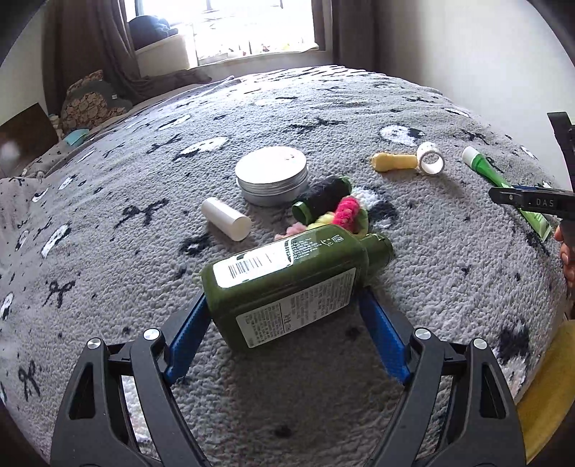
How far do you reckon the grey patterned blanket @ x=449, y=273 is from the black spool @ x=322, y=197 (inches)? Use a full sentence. Between the grey patterned blanket @ x=449, y=273 and the black spool @ x=322, y=197, the distance is 4.5 inches.
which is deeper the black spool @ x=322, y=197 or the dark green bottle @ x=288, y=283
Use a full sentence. From the camera's viewpoint, the farther of the black spool @ x=322, y=197 and the dark green bottle @ x=288, y=283 is the black spool.
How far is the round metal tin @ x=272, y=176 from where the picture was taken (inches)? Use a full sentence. From where the picture was taken, the round metal tin @ x=272, y=176 is about 7.3 inches away.
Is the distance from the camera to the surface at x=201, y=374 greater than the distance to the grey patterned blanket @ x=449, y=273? no
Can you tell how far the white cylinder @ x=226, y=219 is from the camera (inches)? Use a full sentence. Judging by eye, the white cylinder @ x=226, y=219 is 6.4 inches from the camera.
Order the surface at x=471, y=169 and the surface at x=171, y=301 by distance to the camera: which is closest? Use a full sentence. Comparing the surface at x=471, y=169 with the surface at x=171, y=301, the nearer to the camera is the surface at x=171, y=301.
